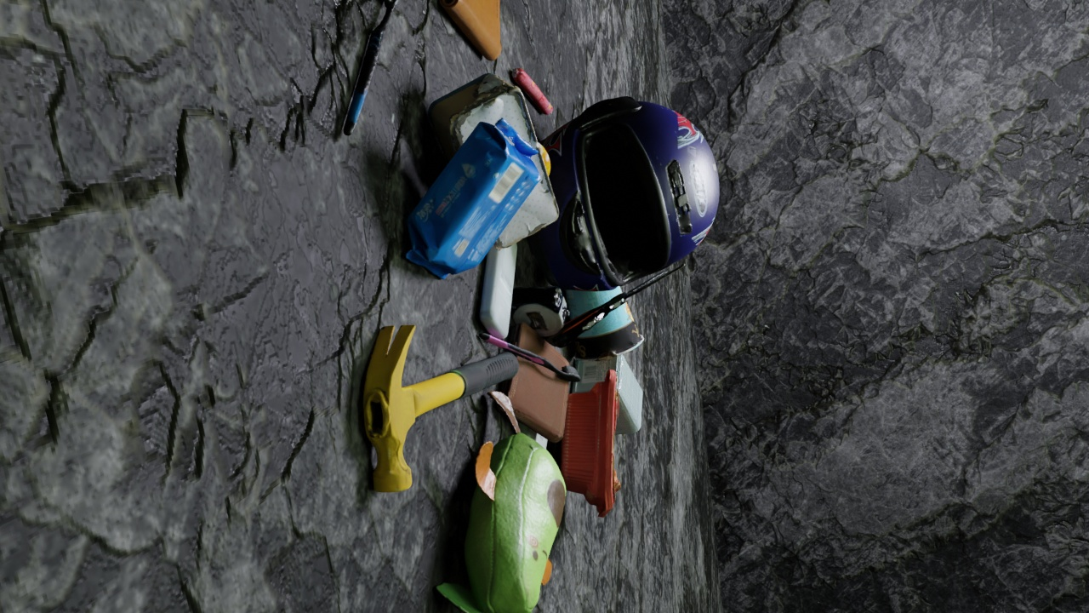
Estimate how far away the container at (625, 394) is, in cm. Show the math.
Edges: (619, 354), (619, 434)
Actual size parallel to the image plane ≈ 12.6 cm
Apparent size = 434 − 354 = 80 px
Focal length ≈ 780 px
Distance = focal length × actual size / apparent size = 780 × 12.6 / 80 = 122.8 cm
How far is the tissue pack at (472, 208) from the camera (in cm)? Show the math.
Edges: (516, 132), (419, 265)
Actual size parallel to the image plane ≈ 15.4 cm
Apparent size = √((516 − 419)² + (265 − 132)²) = 165 px
Distance = focal length × actual size / apparent size = 780 × 15.4 / 165 = 72.8 cm
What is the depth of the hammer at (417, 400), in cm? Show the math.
Edges: (404, 325), (404, 490)
Actual size parallel to the image plane ≈ 15.7 cm
Apparent size = 490 − 325 = 165 px
Distance = focal length × actual size / apparent size = 780 × 15.7 / 165 = 74.2 cm
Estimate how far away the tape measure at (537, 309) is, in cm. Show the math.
Edges: (512, 312), (569, 312)
Actual size parallel to the image plane ≈ 7.0 cm
Apparent size = 569 − 512 = 57 px
Distance = focal length × actual size / apparent size = 780 × 7.0 / 57 = 95.8 cm
